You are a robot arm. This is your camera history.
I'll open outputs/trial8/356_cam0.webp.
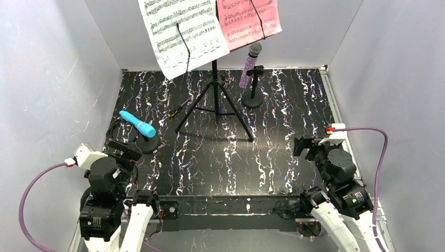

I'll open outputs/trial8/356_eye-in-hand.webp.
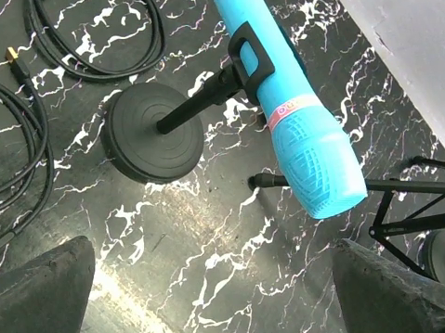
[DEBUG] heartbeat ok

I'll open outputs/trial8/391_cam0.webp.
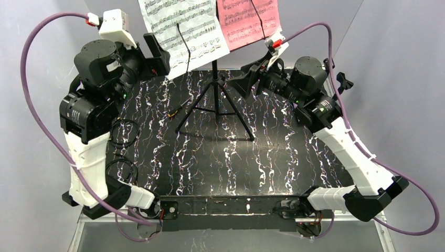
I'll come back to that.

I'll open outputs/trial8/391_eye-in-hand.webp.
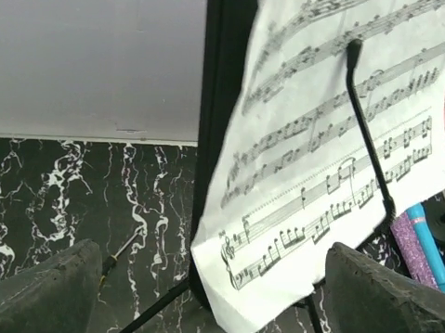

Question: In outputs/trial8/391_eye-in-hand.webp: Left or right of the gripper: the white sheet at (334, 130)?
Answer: right

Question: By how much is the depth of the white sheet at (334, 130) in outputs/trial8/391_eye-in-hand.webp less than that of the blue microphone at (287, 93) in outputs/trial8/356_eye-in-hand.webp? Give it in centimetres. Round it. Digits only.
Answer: 4

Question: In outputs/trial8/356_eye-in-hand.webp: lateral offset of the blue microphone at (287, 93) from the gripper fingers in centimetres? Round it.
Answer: right by 5

